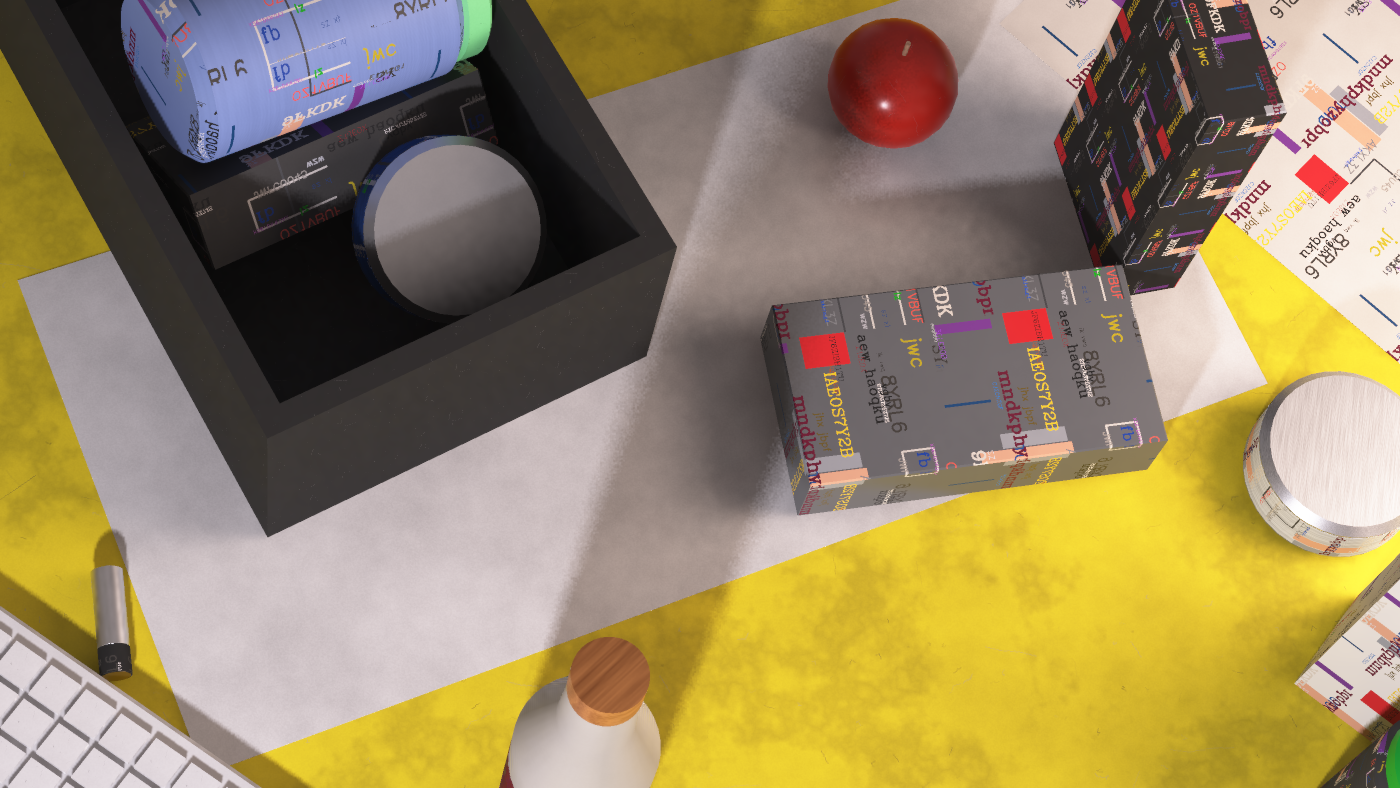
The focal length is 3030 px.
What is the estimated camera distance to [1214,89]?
1.326m

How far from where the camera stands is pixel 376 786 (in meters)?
1.344

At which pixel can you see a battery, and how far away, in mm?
(111, 623), 1343 mm

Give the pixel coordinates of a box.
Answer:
(1166,133)

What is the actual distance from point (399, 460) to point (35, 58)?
247mm

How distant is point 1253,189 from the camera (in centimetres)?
152.1

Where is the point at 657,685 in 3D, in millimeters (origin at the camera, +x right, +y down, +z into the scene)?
(-19, 133, 1379)

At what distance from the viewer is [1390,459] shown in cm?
143.3

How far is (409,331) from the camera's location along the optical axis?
1.428 m

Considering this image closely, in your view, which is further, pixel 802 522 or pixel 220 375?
pixel 802 522

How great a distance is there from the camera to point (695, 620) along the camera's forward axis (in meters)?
1.394

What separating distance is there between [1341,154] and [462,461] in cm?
47.8

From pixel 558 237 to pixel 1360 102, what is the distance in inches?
16.73

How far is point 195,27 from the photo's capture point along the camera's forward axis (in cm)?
128.9

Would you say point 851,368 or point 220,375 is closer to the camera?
point 220,375

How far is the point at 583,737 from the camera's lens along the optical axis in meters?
1.163

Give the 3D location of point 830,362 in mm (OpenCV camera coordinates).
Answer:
(61, -15, 1410)

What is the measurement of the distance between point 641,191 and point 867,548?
0.208 metres
